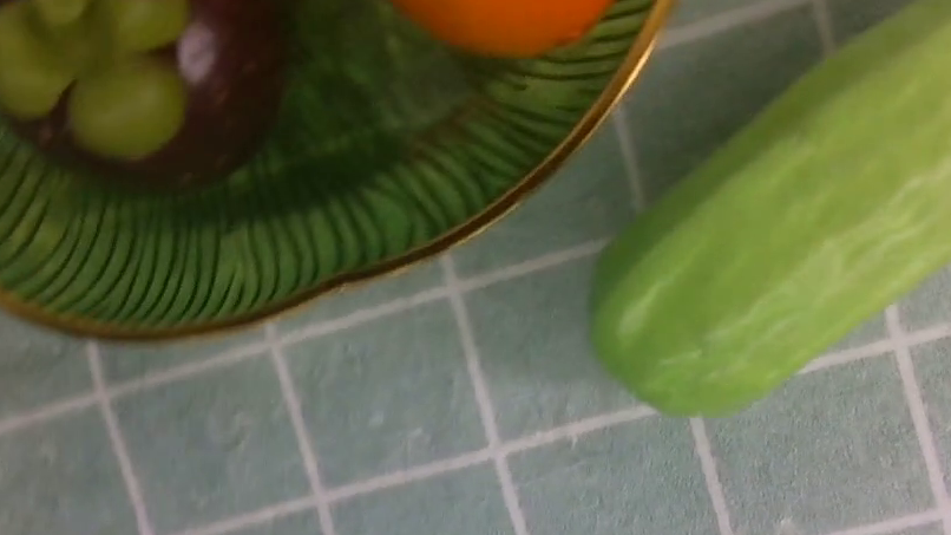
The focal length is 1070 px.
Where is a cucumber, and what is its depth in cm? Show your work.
Position in the image: (909, 144)
Opposite edges: (800, 80), (939, 267)
Apparent span = √((939 - 800)² + (267 - 80)²) = 233 px
Actual span ≈ 4.5 cm
Distance from the camera = focal length × actual span / apparent span = 1070 × 4.5 / 233 = 20.7 cm
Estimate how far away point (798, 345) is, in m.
0.21
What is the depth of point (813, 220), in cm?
19.8
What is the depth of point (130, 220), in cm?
26.3
